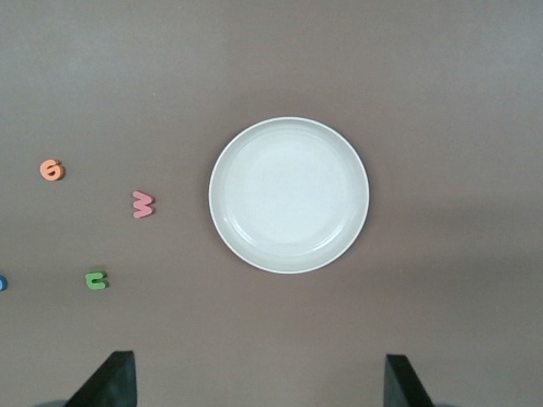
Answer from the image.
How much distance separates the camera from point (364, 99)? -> 522 millimetres
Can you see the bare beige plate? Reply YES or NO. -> YES
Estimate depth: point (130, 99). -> 534 millimetres
